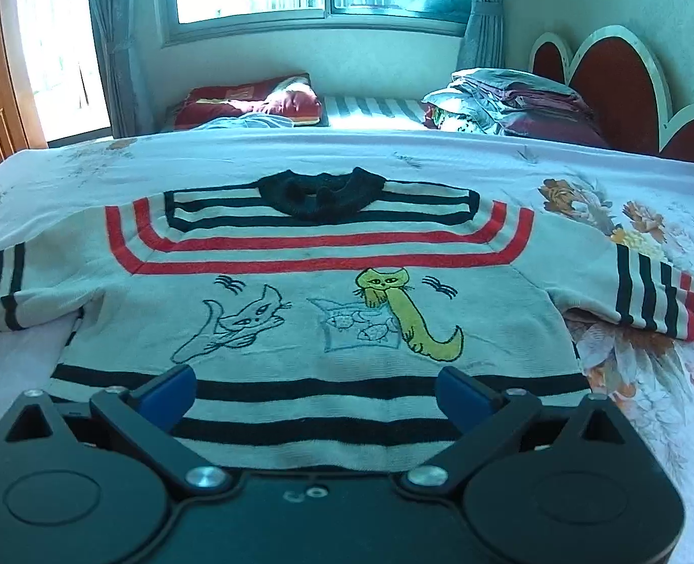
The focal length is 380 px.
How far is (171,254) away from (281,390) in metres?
0.20

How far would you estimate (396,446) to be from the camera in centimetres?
22.2

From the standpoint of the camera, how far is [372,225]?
0.41 meters

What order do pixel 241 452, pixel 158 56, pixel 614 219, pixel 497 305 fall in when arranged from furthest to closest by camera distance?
pixel 158 56 > pixel 614 219 > pixel 497 305 > pixel 241 452

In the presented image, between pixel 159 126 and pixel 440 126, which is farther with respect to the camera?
pixel 159 126

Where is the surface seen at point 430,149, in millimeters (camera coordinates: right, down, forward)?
(138, -215, 579)

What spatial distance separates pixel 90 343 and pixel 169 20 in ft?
6.72

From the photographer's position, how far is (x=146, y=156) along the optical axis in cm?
55.1

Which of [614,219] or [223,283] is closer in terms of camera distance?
[223,283]

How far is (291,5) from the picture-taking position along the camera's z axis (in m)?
1.63

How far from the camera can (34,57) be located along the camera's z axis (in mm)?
2361

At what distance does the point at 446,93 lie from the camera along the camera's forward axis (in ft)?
4.54

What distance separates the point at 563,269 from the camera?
0.36 meters

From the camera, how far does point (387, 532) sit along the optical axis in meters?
0.05

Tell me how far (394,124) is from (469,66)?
27.63 inches

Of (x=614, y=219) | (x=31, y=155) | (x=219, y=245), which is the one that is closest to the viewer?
(x=219, y=245)

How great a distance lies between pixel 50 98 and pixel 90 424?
172.13 inches

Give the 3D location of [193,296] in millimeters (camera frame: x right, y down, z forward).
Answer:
(-138, 14, 321)

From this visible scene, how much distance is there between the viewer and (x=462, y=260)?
0.37 m

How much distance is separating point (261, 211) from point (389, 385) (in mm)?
261

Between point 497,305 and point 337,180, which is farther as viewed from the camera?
point 337,180

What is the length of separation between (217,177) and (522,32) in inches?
78.81

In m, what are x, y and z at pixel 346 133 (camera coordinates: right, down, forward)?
(0.001, -0.256, 0.616)
